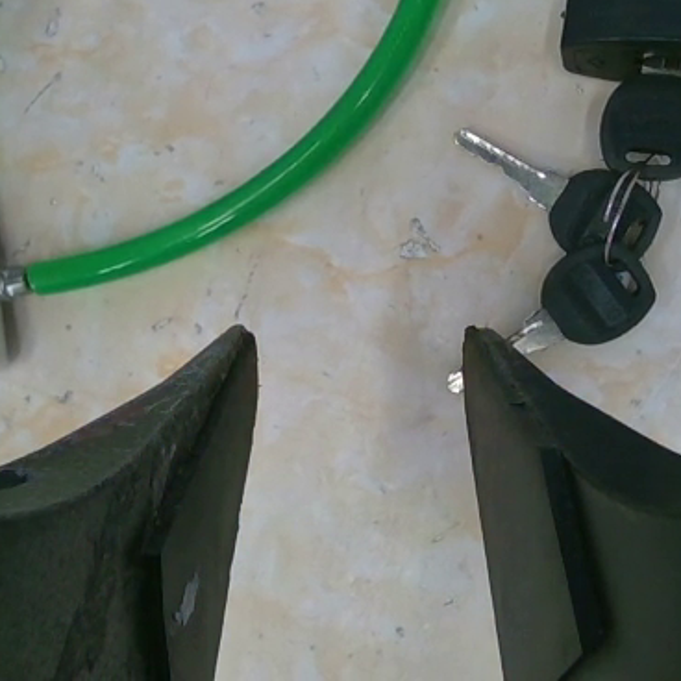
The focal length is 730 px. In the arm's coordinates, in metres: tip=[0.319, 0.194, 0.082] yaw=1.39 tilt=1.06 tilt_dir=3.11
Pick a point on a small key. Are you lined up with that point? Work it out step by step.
Small key: at (656, 115)
Spot straight below the gripper: (423, 348)
Gap right in the picture: about 0.065 m
Gap up in the picture: about 0.060 m
Picture right, in the arm's axes = (cos(yaw), sin(yaw)) = (cos(1.39), sin(1.39)) = (0.180, 0.984)
Picture up, in the arm's axes = (-sin(yaw), cos(yaw)) = (-0.984, 0.180)
Move = gap right * picture right + gap up * picture up = 0.065 * (0.180, 0.984) + 0.060 * (-0.984, 0.180) = (-0.047, 0.075) m
New position = tip + move = (0.319, 0.194) + (-0.047, 0.075) = (0.272, 0.269) m
Distance to move = sqrt((-0.047)^2 + 0.075^2) = 0.089 m
Lined up (within 0.02 m)? 0.089 >= 0.02, so no
